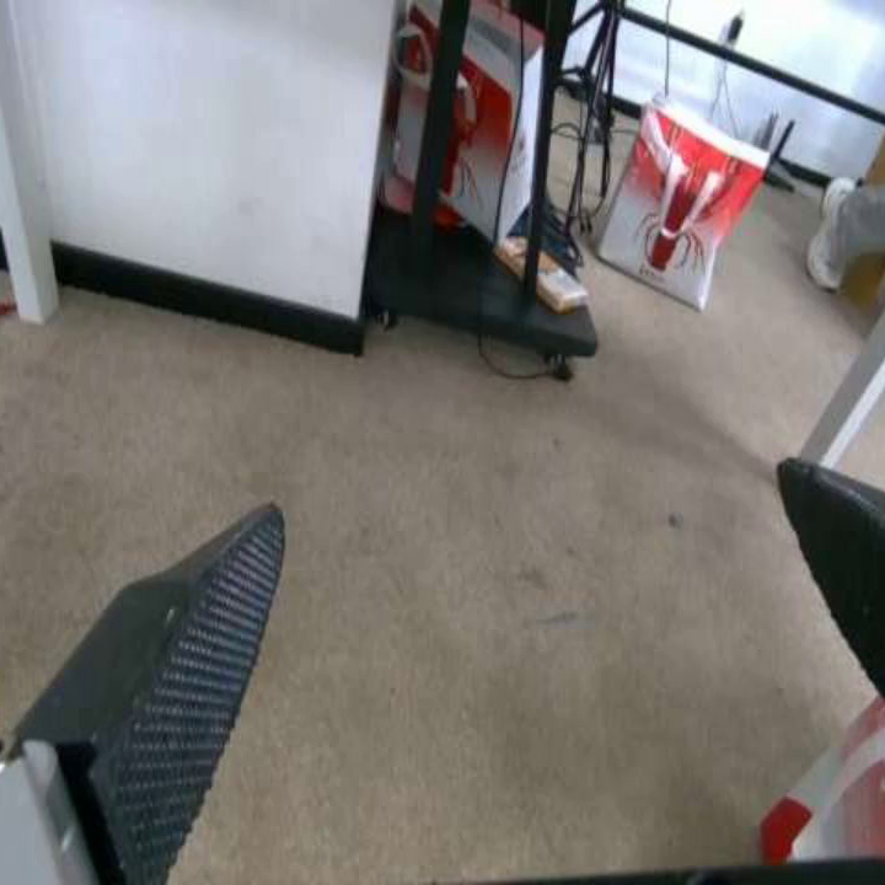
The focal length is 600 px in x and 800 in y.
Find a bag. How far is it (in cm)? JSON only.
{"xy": [687, 182], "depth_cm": 132.3}
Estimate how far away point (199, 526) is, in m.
0.647
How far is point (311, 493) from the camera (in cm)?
71.8
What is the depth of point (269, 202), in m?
0.805
